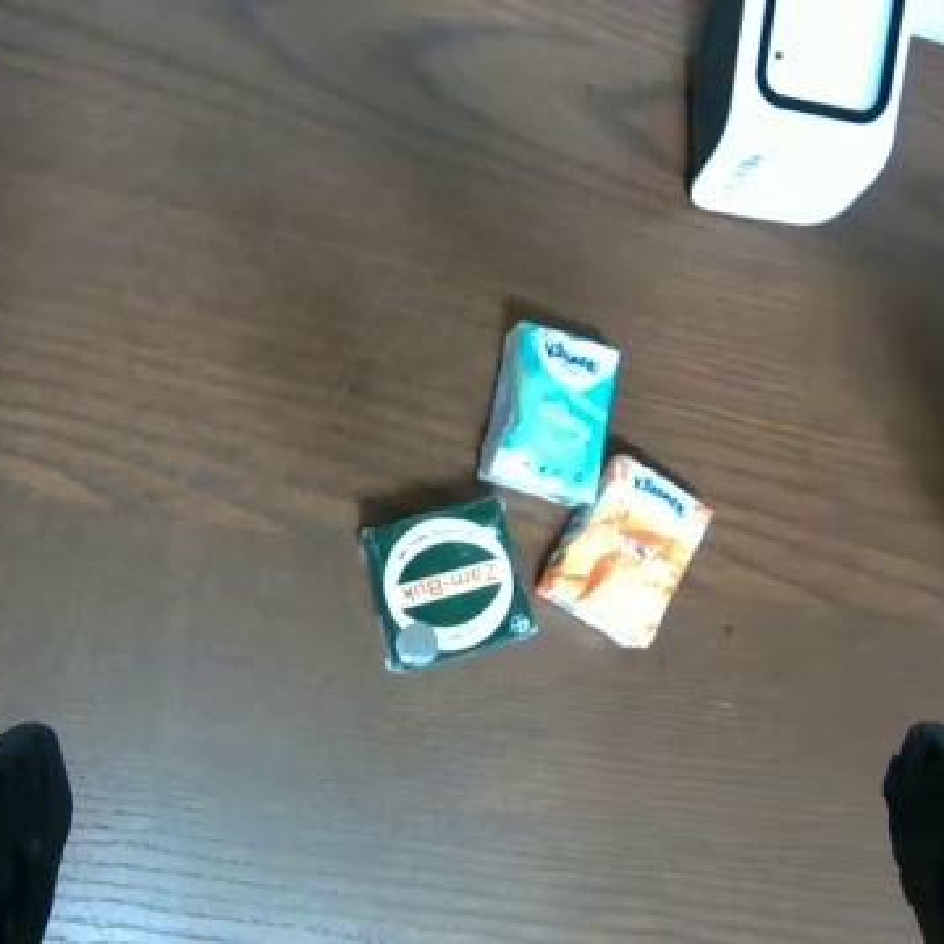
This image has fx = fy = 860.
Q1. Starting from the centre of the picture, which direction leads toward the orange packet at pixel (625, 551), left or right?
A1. right

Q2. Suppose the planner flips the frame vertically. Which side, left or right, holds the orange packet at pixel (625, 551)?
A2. right

